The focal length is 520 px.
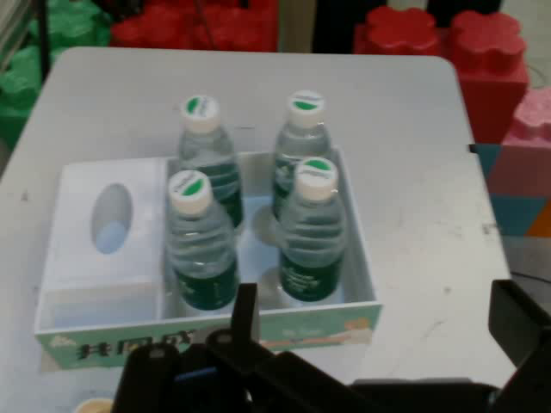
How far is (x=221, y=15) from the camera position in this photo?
36.49 inches

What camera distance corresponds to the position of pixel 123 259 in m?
0.483

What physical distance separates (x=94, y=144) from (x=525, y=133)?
0.803 m

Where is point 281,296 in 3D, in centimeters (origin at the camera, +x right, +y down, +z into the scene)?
(0.5, 9.3, 53.5)

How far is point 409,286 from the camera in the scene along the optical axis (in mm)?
550

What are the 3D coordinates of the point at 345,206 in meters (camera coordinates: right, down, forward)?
(0.071, 0.000, 0.530)

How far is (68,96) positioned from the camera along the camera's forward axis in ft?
2.423

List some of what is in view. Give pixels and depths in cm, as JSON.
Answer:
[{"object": "box", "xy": [95, 284], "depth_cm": 46.6}]

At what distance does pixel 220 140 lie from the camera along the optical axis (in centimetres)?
46.2

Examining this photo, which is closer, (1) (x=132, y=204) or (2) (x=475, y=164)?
(1) (x=132, y=204)

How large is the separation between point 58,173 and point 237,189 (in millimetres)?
272

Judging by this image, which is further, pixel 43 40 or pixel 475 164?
pixel 43 40

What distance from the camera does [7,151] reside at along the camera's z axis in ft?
3.075

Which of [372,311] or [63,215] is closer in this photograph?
[372,311]

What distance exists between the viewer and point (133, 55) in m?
0.794

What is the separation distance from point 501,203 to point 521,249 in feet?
0.652

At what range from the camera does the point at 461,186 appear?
633 mm

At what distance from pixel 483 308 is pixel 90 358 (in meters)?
0.386
